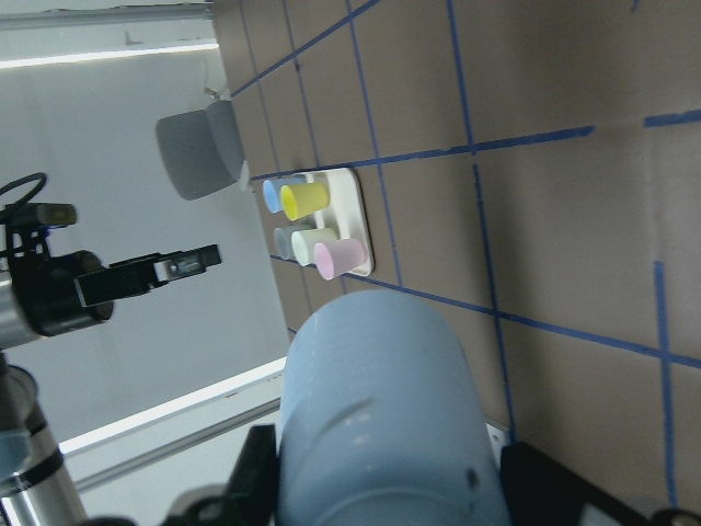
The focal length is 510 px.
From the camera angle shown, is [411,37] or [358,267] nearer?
[411,37]

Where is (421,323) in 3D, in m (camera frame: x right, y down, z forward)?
(0.022, 0.020, 0.164)

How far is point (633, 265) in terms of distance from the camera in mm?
533

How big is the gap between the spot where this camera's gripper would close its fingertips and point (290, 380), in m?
0.037

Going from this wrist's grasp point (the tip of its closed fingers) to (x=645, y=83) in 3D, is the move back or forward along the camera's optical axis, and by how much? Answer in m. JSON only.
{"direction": "forward", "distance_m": 0.311}

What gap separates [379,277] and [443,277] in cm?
20.5

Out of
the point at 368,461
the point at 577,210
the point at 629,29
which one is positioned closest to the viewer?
the point at 368,461

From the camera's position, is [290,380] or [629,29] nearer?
[290,380]

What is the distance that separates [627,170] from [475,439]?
18.75 inches

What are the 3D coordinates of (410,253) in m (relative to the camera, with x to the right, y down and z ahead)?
(0.101, -0.016, 0.892)

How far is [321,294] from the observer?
4.252ft

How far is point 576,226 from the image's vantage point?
0.579 metres

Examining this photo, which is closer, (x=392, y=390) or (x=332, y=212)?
(x=392, y=390)

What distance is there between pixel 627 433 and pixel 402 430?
1.951ft

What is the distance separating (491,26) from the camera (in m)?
0.605

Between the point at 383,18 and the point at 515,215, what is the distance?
1.213 feet

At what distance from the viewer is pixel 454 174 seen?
0.735 metres

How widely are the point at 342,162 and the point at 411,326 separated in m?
0.880

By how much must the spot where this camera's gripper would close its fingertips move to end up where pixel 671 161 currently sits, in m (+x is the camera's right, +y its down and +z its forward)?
(0.284, -0.152, 0.310)

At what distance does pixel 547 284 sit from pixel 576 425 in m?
0.193

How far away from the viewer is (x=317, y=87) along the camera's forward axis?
3.329 ft

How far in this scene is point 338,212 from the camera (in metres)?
1.077

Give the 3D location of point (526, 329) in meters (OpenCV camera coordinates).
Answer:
(0.237, 0.090, 0.696)

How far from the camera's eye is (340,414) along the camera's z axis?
0.129m

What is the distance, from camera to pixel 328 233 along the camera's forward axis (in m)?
1.113

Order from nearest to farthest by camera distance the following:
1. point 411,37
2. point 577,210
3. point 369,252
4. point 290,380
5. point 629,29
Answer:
point 290,380, point 629,29, point 577,210, point 411,37, point 369,252

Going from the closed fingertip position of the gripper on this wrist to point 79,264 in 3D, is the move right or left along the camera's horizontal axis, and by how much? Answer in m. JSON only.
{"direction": "left", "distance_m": 0.260}
